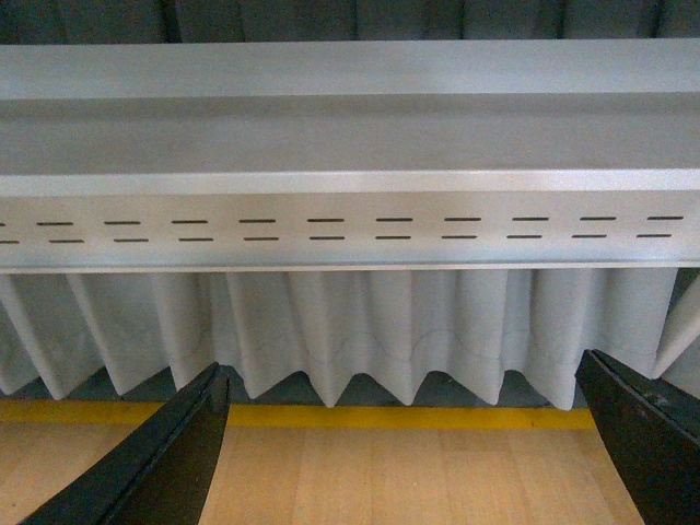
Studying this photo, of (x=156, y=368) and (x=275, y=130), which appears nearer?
(x=275, y=130)

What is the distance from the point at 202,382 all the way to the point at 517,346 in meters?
0.706

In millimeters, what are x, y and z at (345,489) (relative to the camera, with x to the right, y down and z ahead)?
(-9, 359, 701)

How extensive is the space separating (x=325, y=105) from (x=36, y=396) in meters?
0.732

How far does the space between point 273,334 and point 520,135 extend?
484 mm

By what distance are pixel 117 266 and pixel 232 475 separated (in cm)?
39.8

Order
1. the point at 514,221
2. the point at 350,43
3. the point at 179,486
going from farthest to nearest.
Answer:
the point at 514,221, the point at 350,43, the point at 179,486

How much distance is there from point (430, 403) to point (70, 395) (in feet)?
2.102

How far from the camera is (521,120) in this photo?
0.471 m

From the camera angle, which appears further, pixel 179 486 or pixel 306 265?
pixel 306 265

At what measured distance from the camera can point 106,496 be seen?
64mm

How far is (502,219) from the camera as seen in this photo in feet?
2.127

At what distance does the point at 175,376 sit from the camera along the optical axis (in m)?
0.702

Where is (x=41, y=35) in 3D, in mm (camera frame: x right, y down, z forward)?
(-361, -271, 503)

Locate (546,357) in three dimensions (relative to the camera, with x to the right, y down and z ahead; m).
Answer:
(0.316, 0.144, 0.701)

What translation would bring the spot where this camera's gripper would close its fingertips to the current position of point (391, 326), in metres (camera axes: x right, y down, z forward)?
(0.061, 0.077, 0.642)

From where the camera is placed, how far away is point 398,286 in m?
0.750

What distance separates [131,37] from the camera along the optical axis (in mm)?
505

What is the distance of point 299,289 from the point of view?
75.4 cm

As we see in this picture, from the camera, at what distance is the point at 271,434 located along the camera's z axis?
759 mm

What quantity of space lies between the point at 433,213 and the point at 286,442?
0.464 meters

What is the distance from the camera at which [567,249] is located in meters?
0.695

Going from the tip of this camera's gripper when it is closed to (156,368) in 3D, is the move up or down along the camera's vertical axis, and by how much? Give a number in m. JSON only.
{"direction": "down", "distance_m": 0.141}

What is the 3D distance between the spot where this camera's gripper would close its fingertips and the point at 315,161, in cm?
37.2

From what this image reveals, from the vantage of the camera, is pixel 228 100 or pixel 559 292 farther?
pixel 559 292

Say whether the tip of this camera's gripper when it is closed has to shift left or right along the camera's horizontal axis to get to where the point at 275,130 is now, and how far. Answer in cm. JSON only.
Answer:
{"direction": "left", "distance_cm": 9.3}

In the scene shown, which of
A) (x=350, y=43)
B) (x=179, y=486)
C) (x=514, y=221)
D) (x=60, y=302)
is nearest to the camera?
(x=179, y=486)
